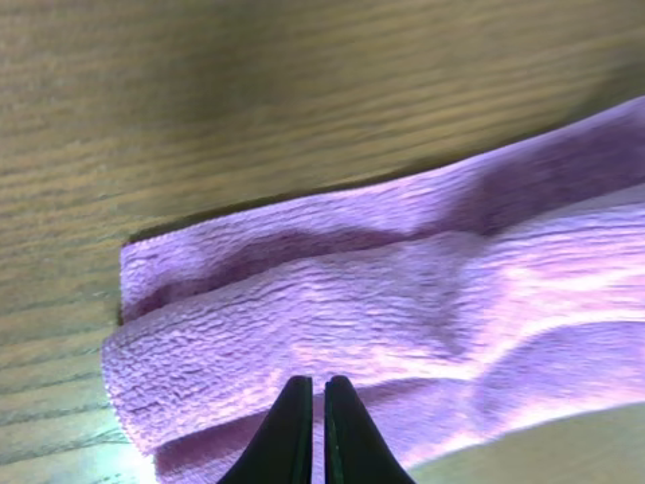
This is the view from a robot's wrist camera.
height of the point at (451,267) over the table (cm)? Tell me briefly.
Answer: It's 2.9 cm up.
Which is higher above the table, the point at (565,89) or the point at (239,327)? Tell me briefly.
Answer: The point at (239,327) is higher.
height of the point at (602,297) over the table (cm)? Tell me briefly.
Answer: It's 4.1 cm up.
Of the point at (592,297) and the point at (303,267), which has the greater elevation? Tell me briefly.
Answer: It's the point at (592,297).
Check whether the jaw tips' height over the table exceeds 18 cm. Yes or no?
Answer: no
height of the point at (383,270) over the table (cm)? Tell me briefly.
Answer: Its height is 2.1 cm.
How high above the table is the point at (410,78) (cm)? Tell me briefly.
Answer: Its height is 0.0 cm.
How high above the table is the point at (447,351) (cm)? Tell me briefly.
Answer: Its height is 3.7 cm.
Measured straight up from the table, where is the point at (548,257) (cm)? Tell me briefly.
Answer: Its height is 4.5 cm.
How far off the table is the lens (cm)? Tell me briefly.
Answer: The camera is at 19.3 cm.
